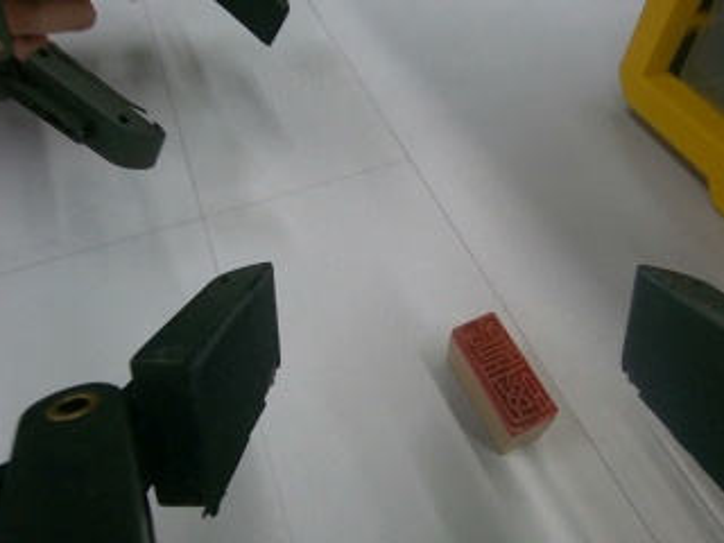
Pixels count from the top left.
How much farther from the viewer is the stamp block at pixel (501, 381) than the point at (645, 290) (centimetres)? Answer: 4.8 centimetres.
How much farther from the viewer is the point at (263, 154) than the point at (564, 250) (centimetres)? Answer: 3.7 centimetres.
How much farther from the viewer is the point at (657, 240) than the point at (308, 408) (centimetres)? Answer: 3.1 centimetres.
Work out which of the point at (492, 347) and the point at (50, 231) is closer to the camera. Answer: The point at (492, 347).
